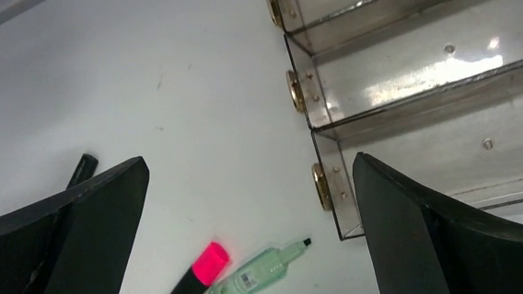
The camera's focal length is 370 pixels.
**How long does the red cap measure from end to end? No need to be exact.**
Approx. 0.03 m.

